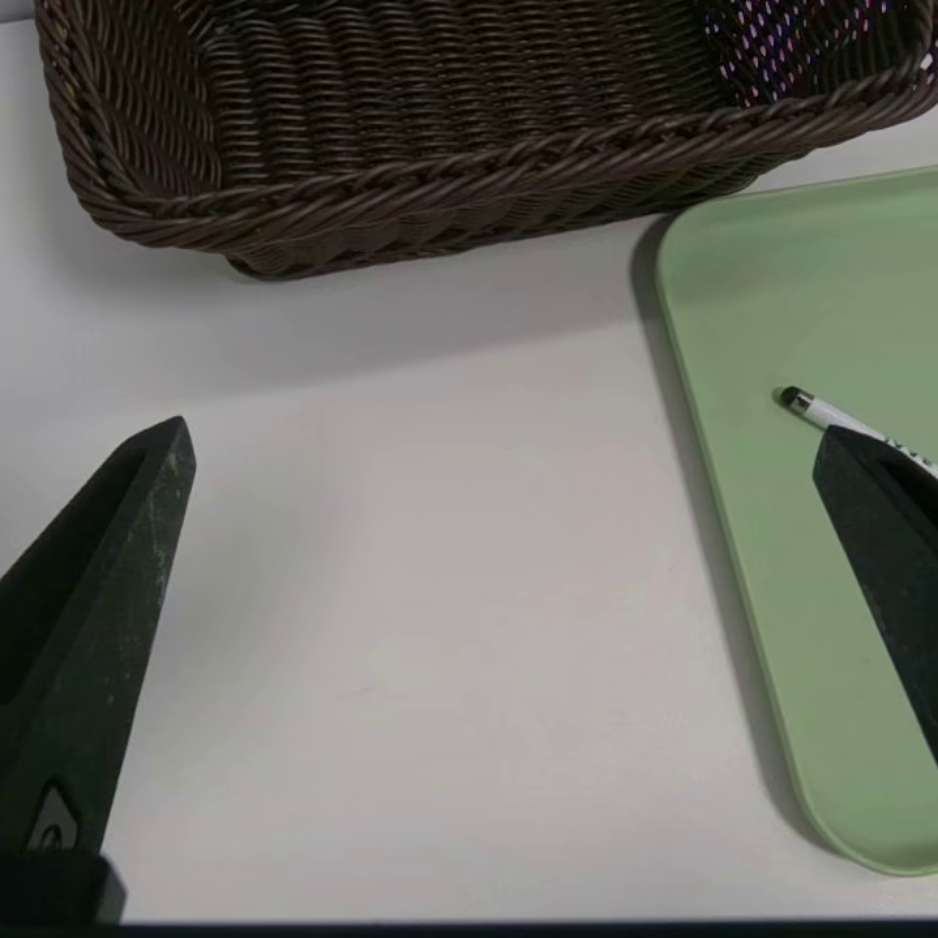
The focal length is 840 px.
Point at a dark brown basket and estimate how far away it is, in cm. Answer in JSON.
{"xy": [308, 137], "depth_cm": 36.9}
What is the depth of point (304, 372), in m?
0.350
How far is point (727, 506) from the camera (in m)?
0.321
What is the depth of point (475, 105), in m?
0.374
